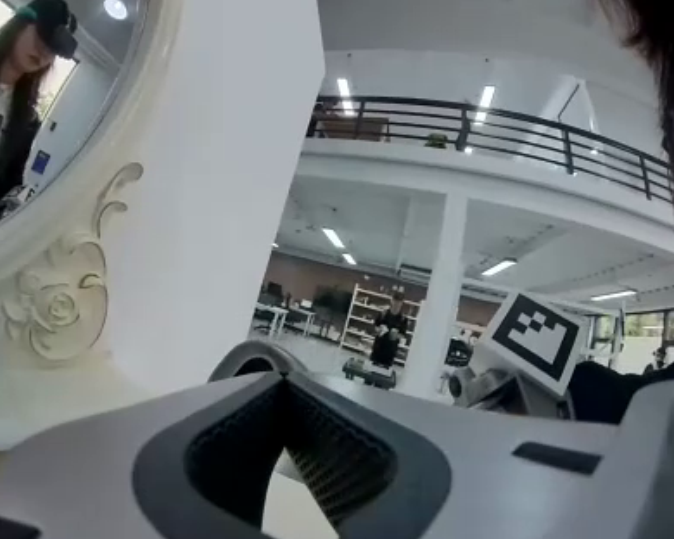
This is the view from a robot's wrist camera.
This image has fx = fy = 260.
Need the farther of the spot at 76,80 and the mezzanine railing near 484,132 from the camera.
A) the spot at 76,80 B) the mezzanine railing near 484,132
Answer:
B
